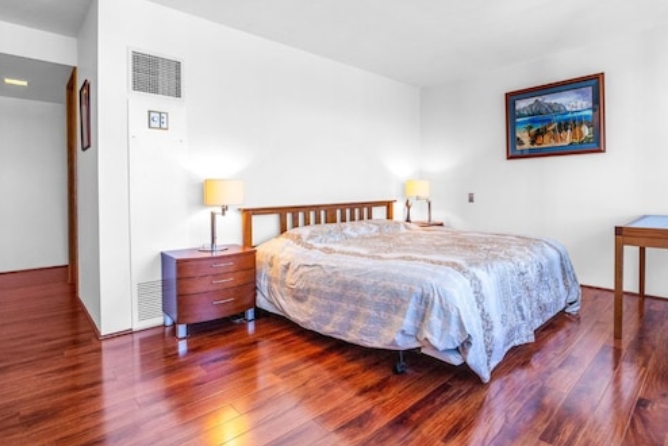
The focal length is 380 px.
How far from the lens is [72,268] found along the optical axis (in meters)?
4.60

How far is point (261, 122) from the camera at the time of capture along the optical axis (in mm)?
3677

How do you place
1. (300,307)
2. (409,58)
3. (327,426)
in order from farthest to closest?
(409,58), (300,307), (327,426)

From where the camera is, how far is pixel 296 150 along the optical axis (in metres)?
3.97

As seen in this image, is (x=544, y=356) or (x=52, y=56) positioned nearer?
(x=544, y=356)

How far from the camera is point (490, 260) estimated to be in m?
2.44

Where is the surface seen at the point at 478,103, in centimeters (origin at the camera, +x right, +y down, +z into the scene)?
(188, -156, 468)

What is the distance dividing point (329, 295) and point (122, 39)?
8.09ft

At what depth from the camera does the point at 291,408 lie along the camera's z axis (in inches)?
75.2

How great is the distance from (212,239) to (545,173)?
3.58m

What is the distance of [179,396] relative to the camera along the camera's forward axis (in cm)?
207

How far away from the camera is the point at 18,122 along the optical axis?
17.1 feet

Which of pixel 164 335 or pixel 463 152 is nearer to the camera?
pixel 164 335

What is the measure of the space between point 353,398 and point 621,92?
3817mm

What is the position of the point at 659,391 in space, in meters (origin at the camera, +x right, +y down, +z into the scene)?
(1.69, 0.87, 1.89)

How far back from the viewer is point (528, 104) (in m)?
4.15

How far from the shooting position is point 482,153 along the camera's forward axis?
184 inches

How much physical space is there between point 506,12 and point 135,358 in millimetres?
3798

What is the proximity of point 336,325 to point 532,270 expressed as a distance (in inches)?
56.2

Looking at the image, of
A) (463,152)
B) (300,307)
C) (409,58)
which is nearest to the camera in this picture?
(300,307)

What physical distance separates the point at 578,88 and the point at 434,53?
61.2 inches

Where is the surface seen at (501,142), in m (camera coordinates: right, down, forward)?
(2.08, -1.00, 4.48)
